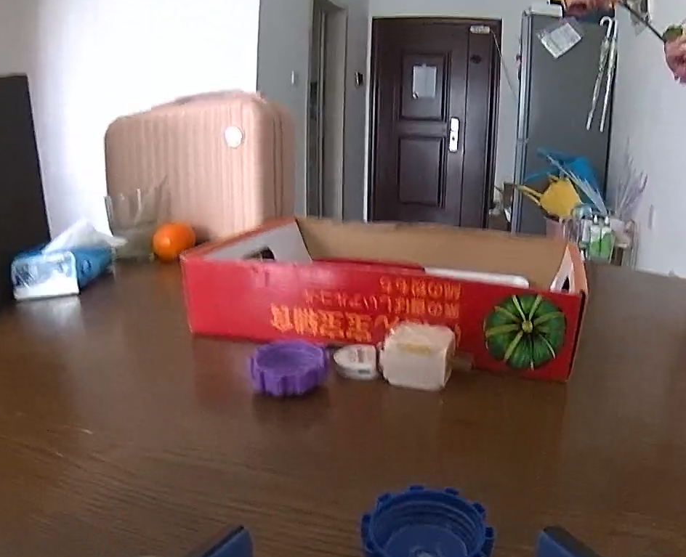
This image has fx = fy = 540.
camera to point column 57, row 46 distance pls
(Unit: metres) Leave out the unit.
3.19
How far apart are point column 597, row 292 and point column 91, row 537 in real space, point to point, in metres? Leave out the unit.
0.59
Tell me the distance from the viewpoint to point column 424, row 69. (Unit: metres) Leave out the unit.
4.69
Estimate the distance from the camera to point column 365, row 27. (Unit: metres) Leave out the unit.
4.66
Which has the larger distance to the camera, point column 39, row 81 or point column 91, row 537?
point column 39, row 81
From point column 424, row 69, how far is point column 365, row 27, in metres? Leave out the unit.
0.68
Tell me how far into the scene point column 663, row 196 sits, measured from the camera. (Unit: metres) Leave out the unit.
1.67
